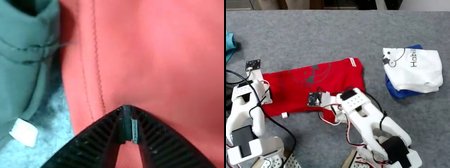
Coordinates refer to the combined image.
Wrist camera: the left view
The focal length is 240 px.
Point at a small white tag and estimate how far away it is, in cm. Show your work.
Position in the image: (24, 132)
Opposite edges: (13, 126), (36, 139)
Size in the image = sqrt((36 - 13)^2 + (139 - 126)^2) = 26 px
Actual size ≈ 1.3 cm
Depth = focal length * actual size / size in the image = 240 * 1.3 / 26 = 12.0 cm
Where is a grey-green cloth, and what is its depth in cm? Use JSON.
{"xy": [15, 49], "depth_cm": 8.2}
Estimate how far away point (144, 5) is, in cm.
10.7
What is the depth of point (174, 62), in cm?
11.3
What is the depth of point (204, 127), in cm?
12.2
